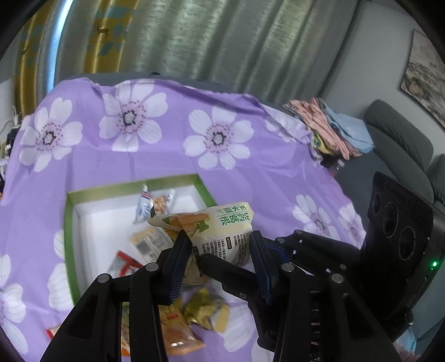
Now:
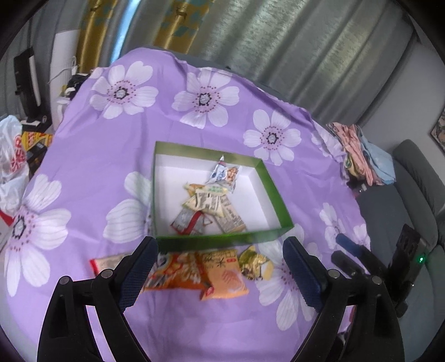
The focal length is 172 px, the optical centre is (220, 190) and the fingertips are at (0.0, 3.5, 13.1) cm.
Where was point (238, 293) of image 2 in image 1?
[192, 349]
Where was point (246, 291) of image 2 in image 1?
[202, 345]
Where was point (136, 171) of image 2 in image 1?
[62, 228]
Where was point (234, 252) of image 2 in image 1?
[176, 305]
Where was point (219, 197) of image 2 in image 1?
[150, 237]
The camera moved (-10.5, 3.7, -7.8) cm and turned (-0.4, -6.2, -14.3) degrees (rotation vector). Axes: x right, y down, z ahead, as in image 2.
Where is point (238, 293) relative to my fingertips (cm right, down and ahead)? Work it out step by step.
Same point in image 1: (192, 349)
Lens distortion: too large to triangulate
Depth by eye ~ 24.6 cm
Right of the camera ~ 2.9 cm
Down from the camera ~ 17.0 cm
From the fingertips = (right, down, depth) - fingertips = (2.9, 17.0, 24.6) - (0.0, 3.5, 13.1) = (2.9, 13.5, 11.5) cm
Between the fingers? no
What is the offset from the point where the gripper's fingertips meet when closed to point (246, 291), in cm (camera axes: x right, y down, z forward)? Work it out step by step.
Same point in image 1: (202, 345)
Lens distortion: too large to triangulate
Depth by eye ~ 25.2 cm
Right of the camera ~ 4.4 cm
Down from the camera ~ 17.0 cm
From the fingertips = (right, down, depth) - fingertips = (4.4, 17.0, 25.2) - (0.0, 3.5, 13.1) = (4.4, 13.5, 12.1) cm
Between the fingers? no
